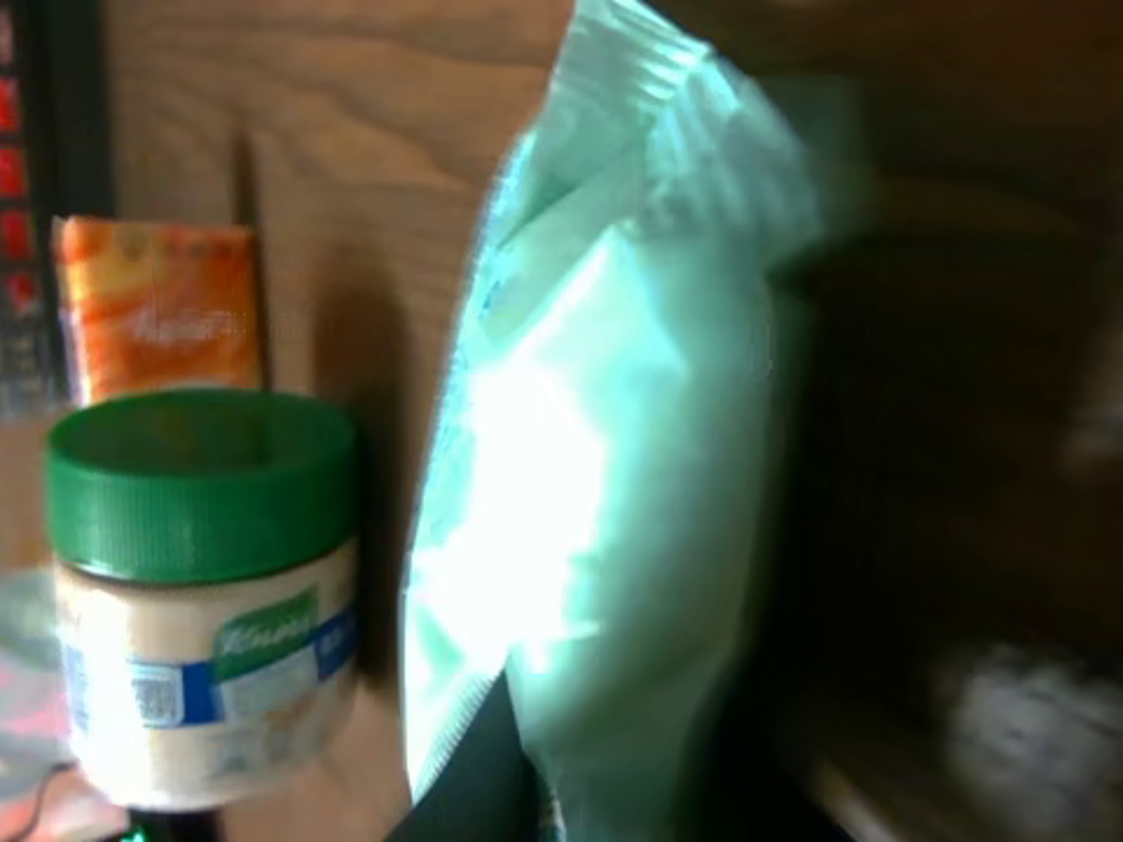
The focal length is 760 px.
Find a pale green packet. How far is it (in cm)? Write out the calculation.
Location: (679, 183)
Endpoints: (529, 754), (714, 53)
Apparent size = √((714 − 529)² + (754 − 53)²) = 725 px
True size ≈ 7.7 cm
Distance from the camera = focal length × true size / apparent size = 760 × 7.7 / 725 = 8.1 cm
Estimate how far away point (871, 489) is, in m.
0.080
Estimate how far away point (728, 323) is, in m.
0.070
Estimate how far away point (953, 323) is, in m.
0.071
